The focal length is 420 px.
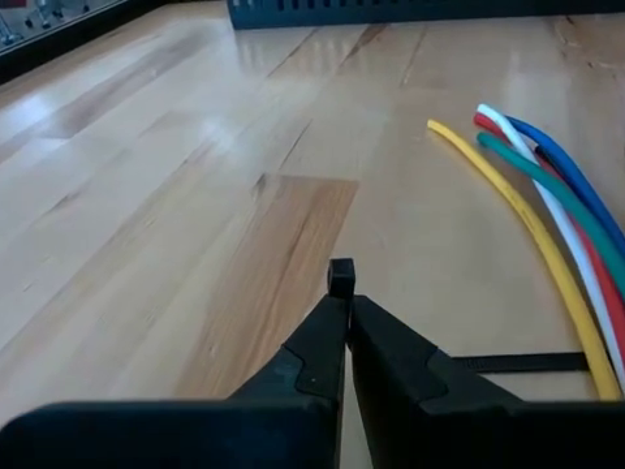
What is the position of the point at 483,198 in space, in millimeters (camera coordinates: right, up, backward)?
(70, 15, -173)

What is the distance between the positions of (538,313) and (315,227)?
85 millimetres

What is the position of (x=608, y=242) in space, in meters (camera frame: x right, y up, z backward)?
(0.091, -0.003, -0.129)

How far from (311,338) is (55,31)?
0.483 metres

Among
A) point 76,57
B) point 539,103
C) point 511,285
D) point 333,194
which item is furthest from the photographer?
point 76,57

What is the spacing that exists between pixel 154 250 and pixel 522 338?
138 mm

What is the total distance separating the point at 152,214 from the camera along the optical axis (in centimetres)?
19.2

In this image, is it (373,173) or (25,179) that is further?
(25,179)

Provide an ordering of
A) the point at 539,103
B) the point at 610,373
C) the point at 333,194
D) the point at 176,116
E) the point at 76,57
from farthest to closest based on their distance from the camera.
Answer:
the point at 76,57 → the point at 176,116 → the point at 539,103 → the point at 333,194 → the point at 610,373

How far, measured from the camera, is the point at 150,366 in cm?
13.0

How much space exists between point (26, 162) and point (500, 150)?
261 mm

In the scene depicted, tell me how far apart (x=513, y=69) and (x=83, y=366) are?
0.922 ft

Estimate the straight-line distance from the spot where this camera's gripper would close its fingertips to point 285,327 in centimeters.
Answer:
3.3

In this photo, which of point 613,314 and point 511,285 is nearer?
point 613,314

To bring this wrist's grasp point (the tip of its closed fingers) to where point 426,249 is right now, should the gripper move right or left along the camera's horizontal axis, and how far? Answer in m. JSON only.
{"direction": "right", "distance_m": 0.033}

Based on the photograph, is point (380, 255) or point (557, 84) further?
point (557, 84)

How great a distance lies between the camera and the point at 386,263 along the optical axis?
152mm

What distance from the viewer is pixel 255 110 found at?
0.265 m

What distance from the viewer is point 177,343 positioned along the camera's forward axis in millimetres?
136

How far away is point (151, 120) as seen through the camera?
272 millimetres

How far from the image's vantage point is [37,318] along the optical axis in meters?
0.151

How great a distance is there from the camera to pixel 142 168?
0.225 metres

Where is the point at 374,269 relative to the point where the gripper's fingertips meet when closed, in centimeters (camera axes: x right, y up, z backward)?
(1.3, 0.8, -4.1)

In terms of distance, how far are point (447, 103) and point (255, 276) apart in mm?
158

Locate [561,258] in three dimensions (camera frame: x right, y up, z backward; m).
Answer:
(0.084, -0.008, -0.142)

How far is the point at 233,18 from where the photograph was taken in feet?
1.332

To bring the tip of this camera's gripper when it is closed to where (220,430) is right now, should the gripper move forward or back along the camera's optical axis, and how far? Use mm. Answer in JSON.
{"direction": "back", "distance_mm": 75}
